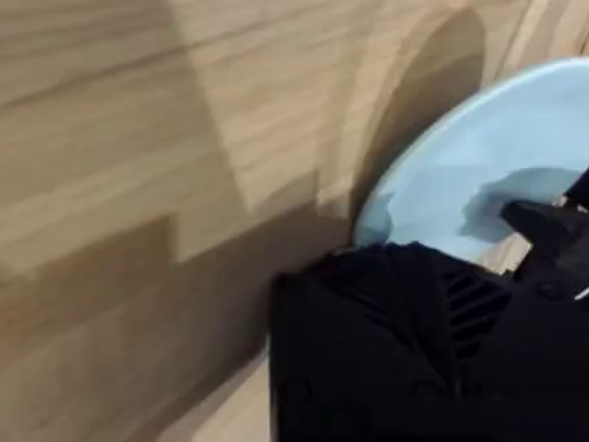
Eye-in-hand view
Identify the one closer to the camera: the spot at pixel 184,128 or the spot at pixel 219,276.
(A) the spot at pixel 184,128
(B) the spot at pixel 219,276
A
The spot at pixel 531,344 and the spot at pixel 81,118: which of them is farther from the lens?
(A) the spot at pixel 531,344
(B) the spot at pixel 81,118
A
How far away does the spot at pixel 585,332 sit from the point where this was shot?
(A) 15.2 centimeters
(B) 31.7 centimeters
A
